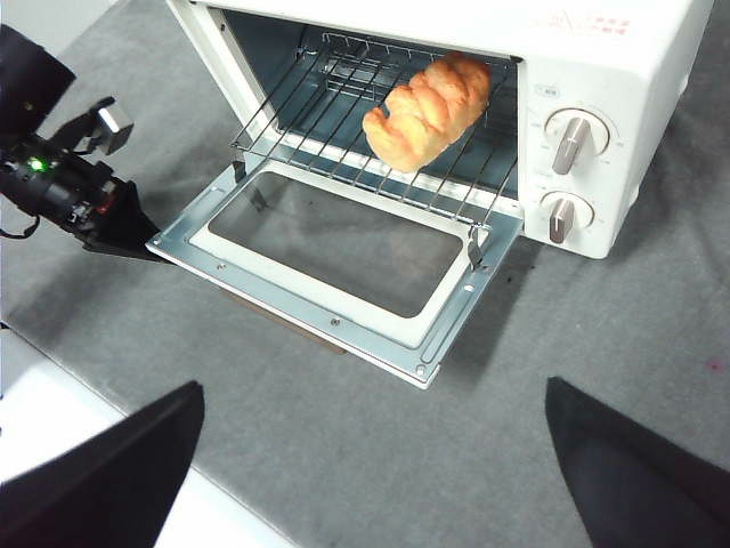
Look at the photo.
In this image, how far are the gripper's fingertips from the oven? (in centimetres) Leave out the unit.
35.8
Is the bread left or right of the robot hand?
right
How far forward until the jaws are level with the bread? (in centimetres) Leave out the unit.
28.5
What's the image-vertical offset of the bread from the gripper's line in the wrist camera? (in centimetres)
4.8 up
